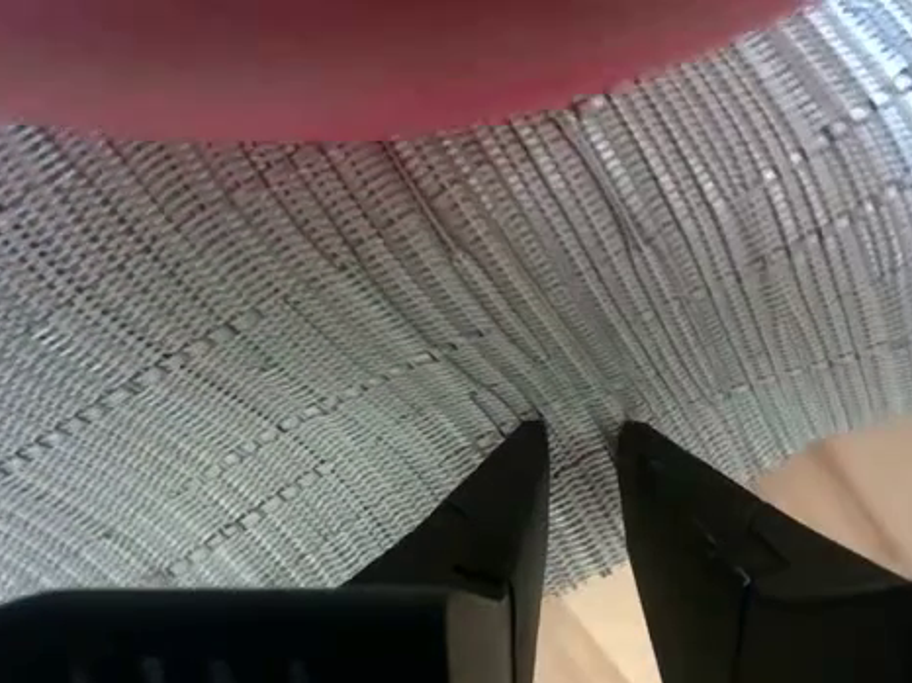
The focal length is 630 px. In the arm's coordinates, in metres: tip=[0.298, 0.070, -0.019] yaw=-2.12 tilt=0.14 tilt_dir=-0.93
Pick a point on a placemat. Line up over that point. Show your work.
Placemat: at (580, 372)
Spot straight below the gripper: (600, 462)
Error right in the picture: about -0.005 m
Error up in the picture: about 0.017 m
Picture right, in the arm's axes = (cos(yaw), sin(yaw)) = (cos(-2.12), sin(-2.12)) = (-0.522, -0.853)
Picture up, in the arm's axes = (-sin(yaw), cos(yaw)) = (0.853, -0.522)
Move = error right * picture right + error up * picture up = -0.005 * (-0.522, -0.853) + 0.017 * (0.853, -0.522) = (0.017, -0.005) m
Target = tip + move = (0.298, 0.070) + (0.017, -0.005) = (0.315, 0.065) m
Length of the move = sqrt(0.017^2 + (-0.005)^2) = 0.018 m
Lined up before the move (within 0.02 m)? 0.018 < 0.02, so yes
